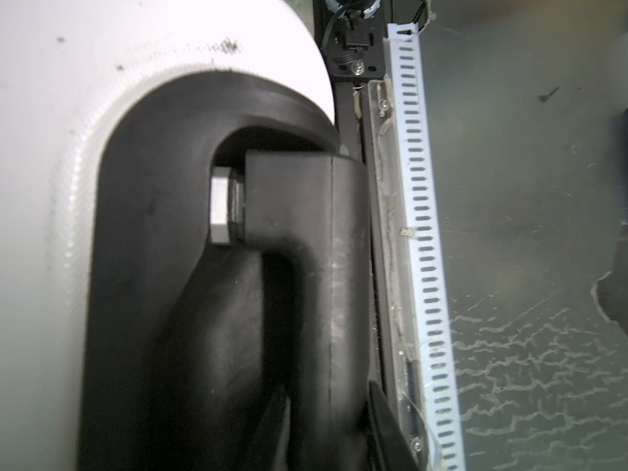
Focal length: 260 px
Of the two, the surface at (495, 237) and the surface at (16, 276), which one is farther back? Use a full sentence.
=> From the camera's viewpoint, the farther of the surface at (495, 237) and the surface at (16, 276) is the surface at (495, 237).
What's the depth of the surface at (573, 384) in this frame, in centimeters? Use a full sentence.
=> The range from the camera to the surface at (573, 384) is 29.3 cm.
I need to know which is nearer the camera, the surface at (343, 440) or the surface at (426, 293). Use a full sentence.
=> Of the surface at (343, 440) and the surface at (426, 293), the shallower in depth is the surface at (343, 440).
Does the surface at (507, 163) sit beyond the 20 cm mark from the camera? Answer yes or no.
=> Yes.
I want to know how far the surface at (555, 205) is from the camera. In centimeters, please. Use a full sentence.
=> In camera coordinates, the surface at (555, 205) has a depth of 31.2 cm.
